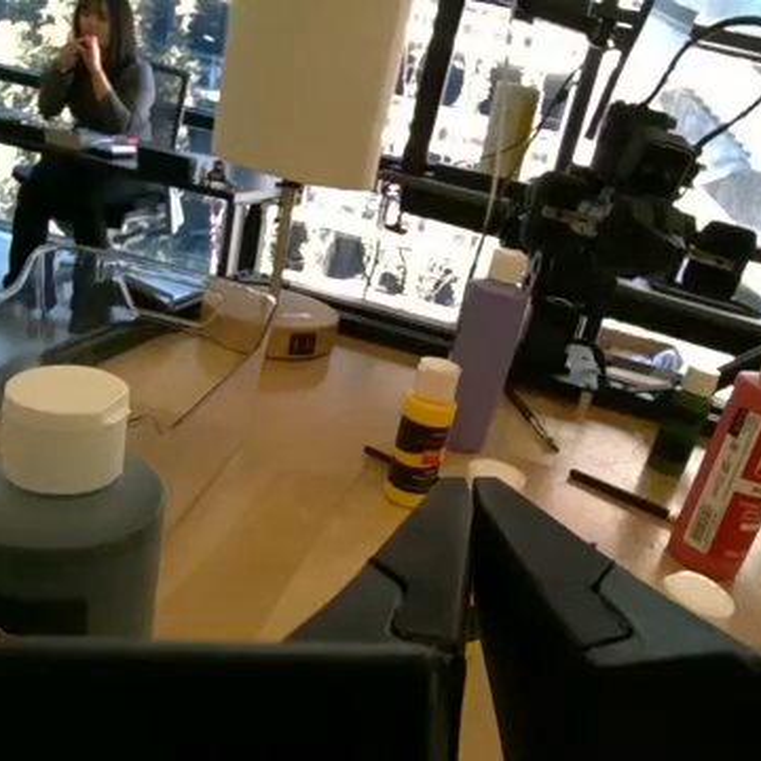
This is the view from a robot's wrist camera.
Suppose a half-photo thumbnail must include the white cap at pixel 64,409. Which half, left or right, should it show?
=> left
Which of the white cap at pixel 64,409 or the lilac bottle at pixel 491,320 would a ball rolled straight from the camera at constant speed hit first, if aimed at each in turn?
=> the white cap
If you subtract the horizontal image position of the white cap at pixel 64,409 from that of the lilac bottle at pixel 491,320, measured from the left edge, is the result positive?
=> yes
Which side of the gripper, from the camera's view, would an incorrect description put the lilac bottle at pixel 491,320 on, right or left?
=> left
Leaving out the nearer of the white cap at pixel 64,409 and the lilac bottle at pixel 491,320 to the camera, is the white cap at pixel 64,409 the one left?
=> no
